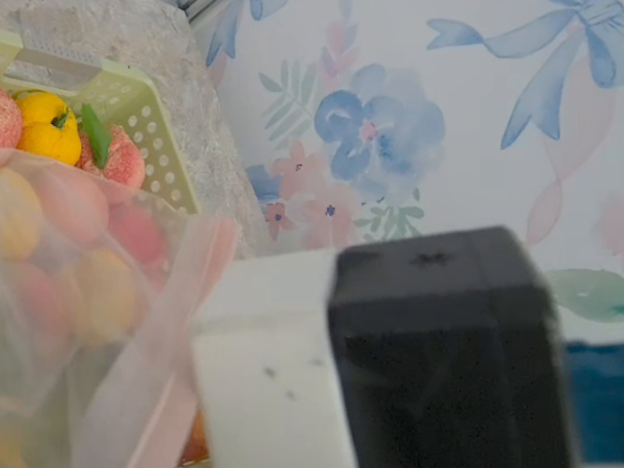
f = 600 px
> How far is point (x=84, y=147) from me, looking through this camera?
roughly 443 mm
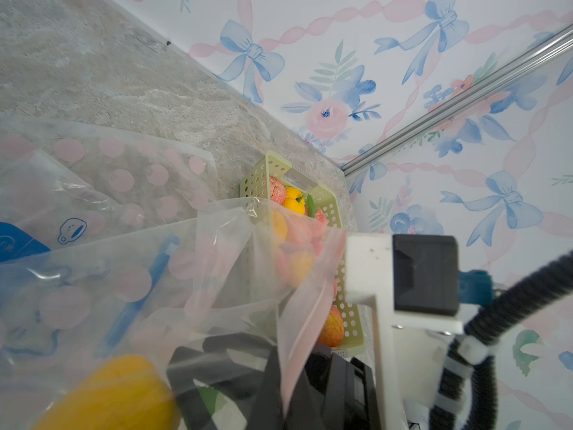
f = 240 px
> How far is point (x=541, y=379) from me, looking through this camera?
roughly 482 mm
